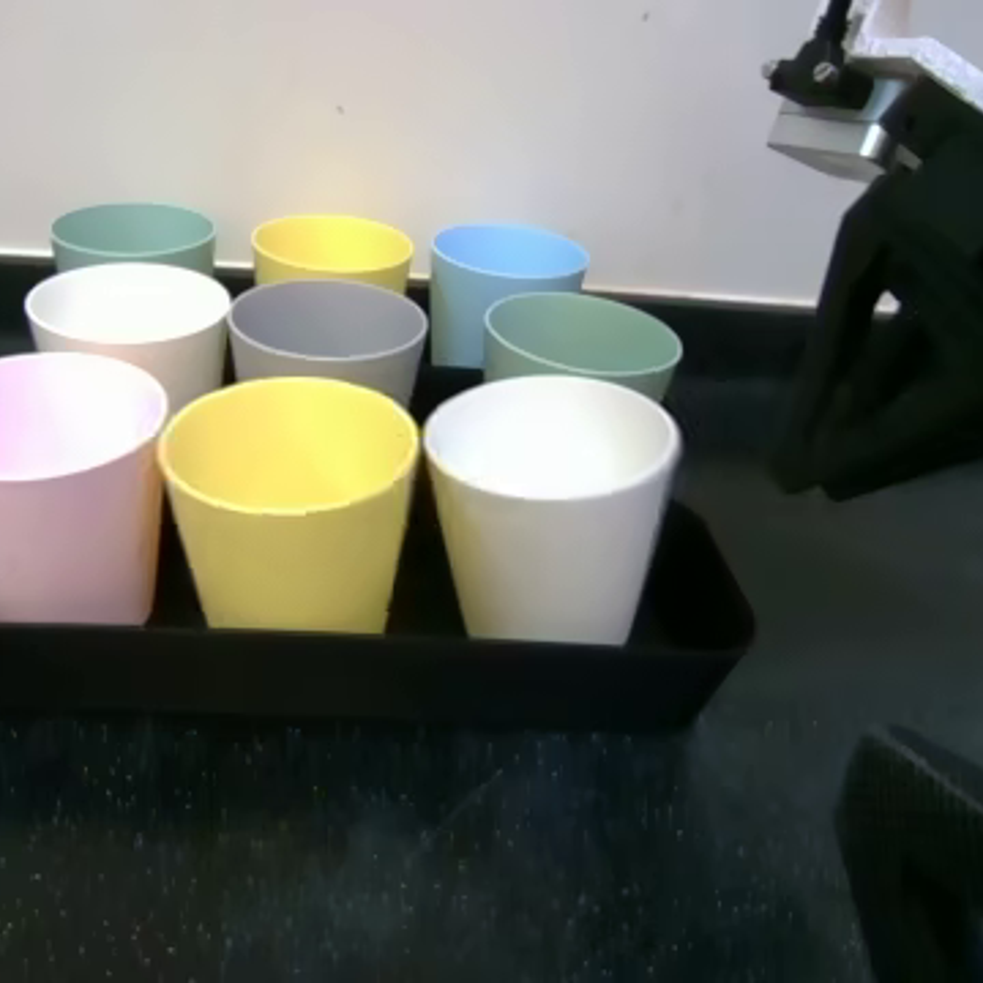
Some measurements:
Since the yellow cup at pixel [288, 451] won't move, the pink cup at pixel [25, 435] must go to the right in the image to meet it.
The answer for where the black tray at pixel [170, 667] is vertically in the image relative to the pink cup at pixel [25, 435] is down.
With the camera unmoved, the horizontal direction the black tray at pixel [170, 667] must move in to be centred is right.
Looking at the image, the black tray at pixel [170, 667] is positioned relative to the yellow cup at pixel [288, 451] in this vertical direction: down.
